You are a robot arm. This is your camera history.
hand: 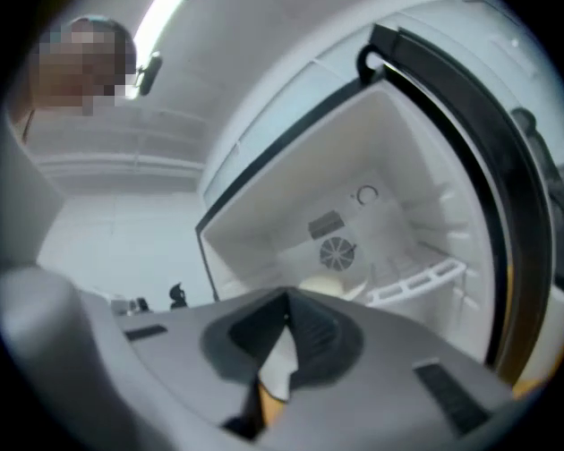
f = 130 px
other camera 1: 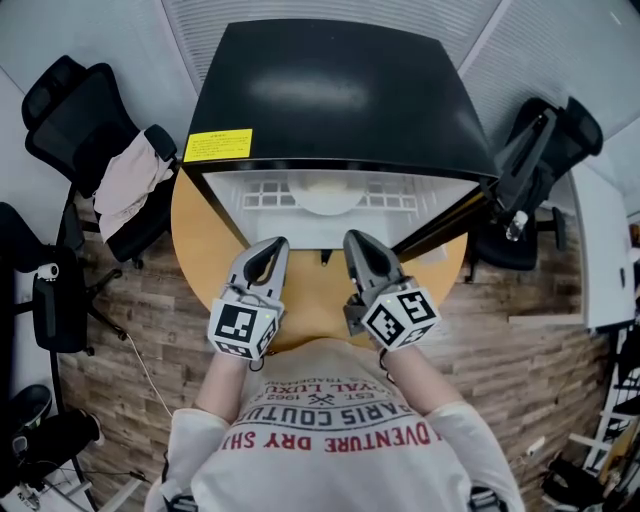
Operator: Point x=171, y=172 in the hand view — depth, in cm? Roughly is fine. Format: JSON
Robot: {"result_cm": 158}
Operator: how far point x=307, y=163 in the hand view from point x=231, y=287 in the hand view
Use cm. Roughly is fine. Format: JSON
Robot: {"result_cm": 26}
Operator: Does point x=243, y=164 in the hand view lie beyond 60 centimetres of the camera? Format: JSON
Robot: {"result": true}
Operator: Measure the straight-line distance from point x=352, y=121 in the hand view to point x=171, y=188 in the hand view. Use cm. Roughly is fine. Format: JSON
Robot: {"result_cm": 237}
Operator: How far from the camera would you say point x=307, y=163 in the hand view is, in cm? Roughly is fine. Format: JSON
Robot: {"result_cm": 16}
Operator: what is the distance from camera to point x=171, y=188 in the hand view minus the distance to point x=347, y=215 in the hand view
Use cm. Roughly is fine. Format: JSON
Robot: {"result_cm": 138}
